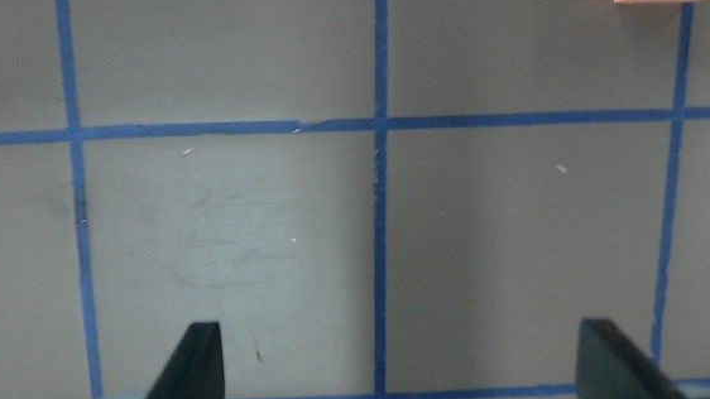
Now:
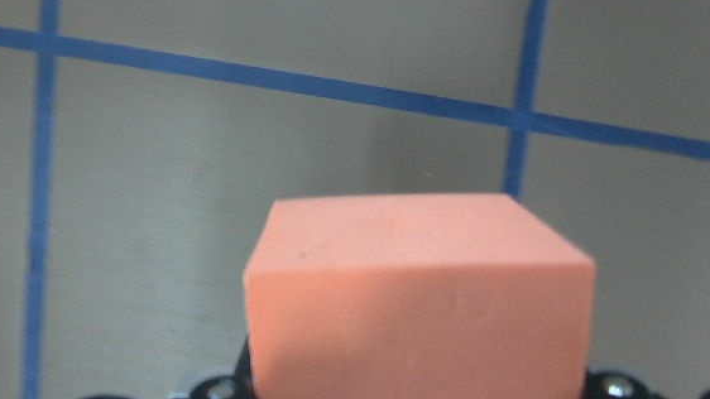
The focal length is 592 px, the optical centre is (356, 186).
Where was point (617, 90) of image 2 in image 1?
out of view
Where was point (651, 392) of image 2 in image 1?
on the gripper
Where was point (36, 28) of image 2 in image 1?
out of view
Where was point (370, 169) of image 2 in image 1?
out of view
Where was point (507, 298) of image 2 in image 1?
out of view
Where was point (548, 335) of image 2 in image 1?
out of view
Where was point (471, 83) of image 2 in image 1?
out of view
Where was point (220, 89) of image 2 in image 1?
out of view
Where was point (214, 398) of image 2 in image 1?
on the gripper
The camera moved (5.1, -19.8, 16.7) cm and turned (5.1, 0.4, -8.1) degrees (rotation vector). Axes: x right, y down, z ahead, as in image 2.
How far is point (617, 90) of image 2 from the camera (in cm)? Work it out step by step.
Match in image 1: out of view, so can't triangulate
Estimated depth: about 28.6 cm
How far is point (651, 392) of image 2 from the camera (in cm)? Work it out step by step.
Match in image 1: it moves with the camera, so can't triangulate
Estimated depth: about 10.4 cm
